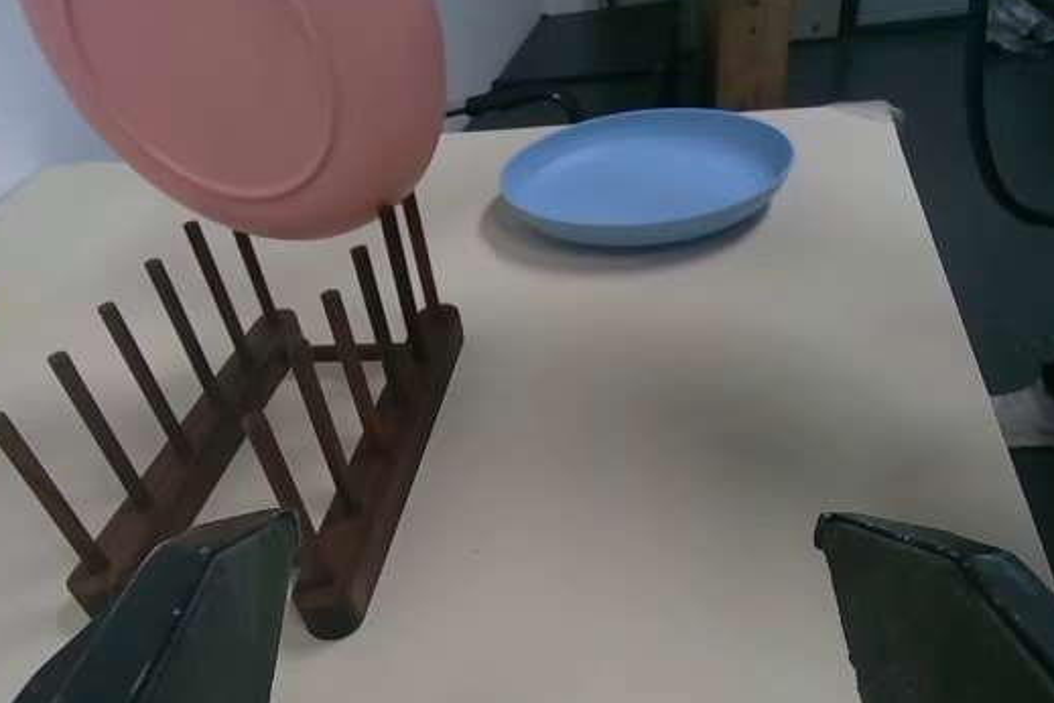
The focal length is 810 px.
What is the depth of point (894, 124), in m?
0.549
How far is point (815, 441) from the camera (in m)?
0.323
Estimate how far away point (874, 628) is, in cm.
9.2
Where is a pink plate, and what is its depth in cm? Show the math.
Location: (277, 100)
Edges: (80, 108), (443, 108)
Apparent size = 443 - 80 = 363 px
Actual size ≈ 13.4 cm
Distance = focal length × actual size / apparent size = 810 × 13.4 / 363 = 29.9 cm
